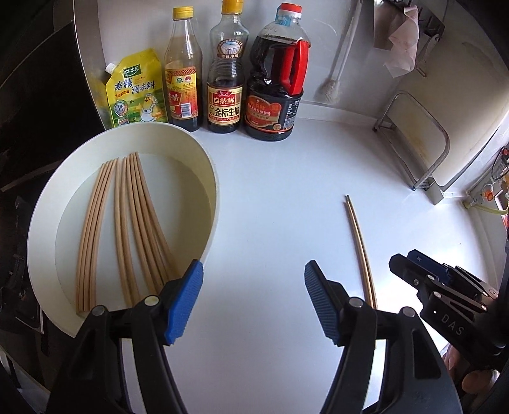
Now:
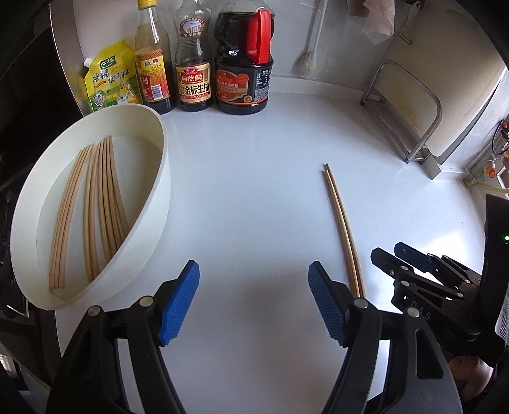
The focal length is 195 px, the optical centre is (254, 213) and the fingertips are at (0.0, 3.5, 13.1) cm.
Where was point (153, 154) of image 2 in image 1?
[188, 178]
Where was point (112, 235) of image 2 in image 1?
[152, 259]
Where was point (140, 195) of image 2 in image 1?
[178, 218]
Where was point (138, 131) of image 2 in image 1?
[169, 151]
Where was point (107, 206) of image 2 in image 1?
[143, 227]
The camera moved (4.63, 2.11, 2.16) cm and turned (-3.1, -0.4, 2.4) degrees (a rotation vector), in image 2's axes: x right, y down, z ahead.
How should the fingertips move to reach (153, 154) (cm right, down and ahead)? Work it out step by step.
In image 1: (188, 178)
Lens distortion: too large to triangulate
Depth by eye: about 23.4 cm
Right of the camera: about -13.9 cm
Down from the camera: about -8.1 cm
From the fingertips = (right, down, depth) - fingertips = (-13.9, -8.1, 23.4) - (0.0, 3.5, 13.1) = (-13.9, -11.6, 10.3) cm
Between the fingers? no
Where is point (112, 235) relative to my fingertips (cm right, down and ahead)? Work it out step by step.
In image 1: (152, 259)
Lens distortion: too large to triangulate
Depth by eye: about 17.3 cm
Right of the camera: about -15.7 cm
Down from the camera: about 2.4 cm
From the fingertips = (right, down, depth) - fingertips = (-15.7, 2.4, 17.3) - (0.0, 3.5, 13.1) = (-15.7, -1.1, 4.2) cm
Between the fingers? no
